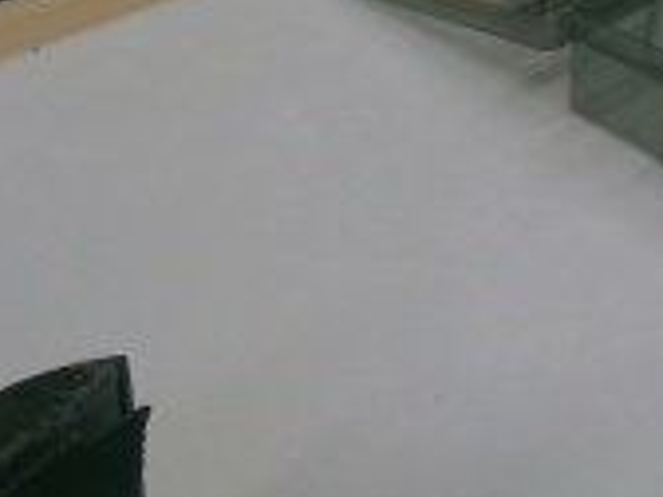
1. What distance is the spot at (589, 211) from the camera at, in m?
Approx. 0.284 meters.
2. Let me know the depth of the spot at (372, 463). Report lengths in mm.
Approx. 222 millimeters.
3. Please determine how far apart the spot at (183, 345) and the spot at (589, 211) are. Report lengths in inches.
Approx. 5.4 inches.
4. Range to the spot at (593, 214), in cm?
Approx. 28.1 centimeters.
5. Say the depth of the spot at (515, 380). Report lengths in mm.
Approx. 235 millimeters.
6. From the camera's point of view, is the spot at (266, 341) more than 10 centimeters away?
Yes.
